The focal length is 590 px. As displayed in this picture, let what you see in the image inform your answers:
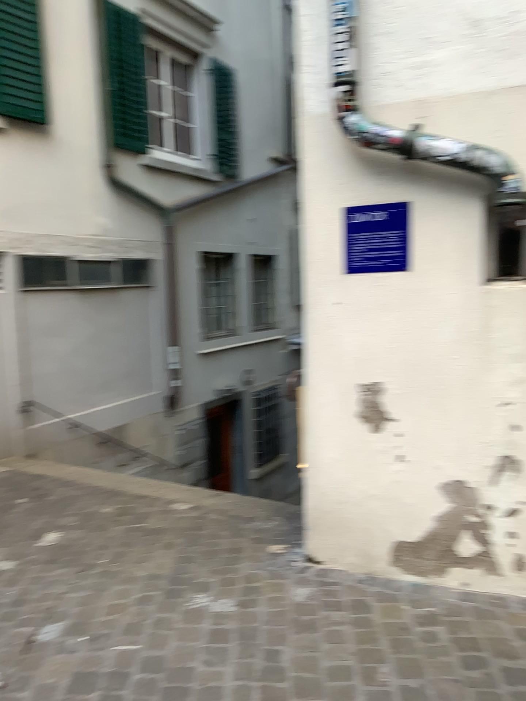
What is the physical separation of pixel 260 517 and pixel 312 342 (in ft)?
3.96

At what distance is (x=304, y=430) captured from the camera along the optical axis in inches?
106

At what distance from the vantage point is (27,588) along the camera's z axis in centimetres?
247

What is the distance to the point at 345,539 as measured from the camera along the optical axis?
8.55 ft

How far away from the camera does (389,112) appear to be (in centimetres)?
239

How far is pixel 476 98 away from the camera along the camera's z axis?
2.26 m

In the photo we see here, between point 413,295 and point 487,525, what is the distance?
0.98 meters

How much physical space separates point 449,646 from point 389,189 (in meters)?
1.74

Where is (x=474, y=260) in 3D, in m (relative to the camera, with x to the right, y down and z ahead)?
(0.84, -0.33, 2.31)

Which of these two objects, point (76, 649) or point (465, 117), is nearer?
point (76, 649)

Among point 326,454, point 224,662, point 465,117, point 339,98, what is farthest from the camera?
point 326,454

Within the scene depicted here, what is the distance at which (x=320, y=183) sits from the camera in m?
2.51

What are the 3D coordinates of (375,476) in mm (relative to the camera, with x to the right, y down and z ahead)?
(491, 578, 2533)

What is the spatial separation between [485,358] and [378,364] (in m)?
0.43

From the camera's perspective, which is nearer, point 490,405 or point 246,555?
point 490,405

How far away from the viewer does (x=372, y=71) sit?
239cm

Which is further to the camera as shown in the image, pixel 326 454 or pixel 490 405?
pixel 326 454

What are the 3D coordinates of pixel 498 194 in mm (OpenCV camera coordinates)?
(885, -555, 2189)

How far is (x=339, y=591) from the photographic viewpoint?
242cm

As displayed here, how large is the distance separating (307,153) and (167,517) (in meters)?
2.09

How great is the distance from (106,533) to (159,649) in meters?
1.09

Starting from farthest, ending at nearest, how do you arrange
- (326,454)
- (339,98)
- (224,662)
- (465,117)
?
(326,454) > (339,98) > (465,117) > (224,662)

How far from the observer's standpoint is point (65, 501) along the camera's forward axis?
3617 mm
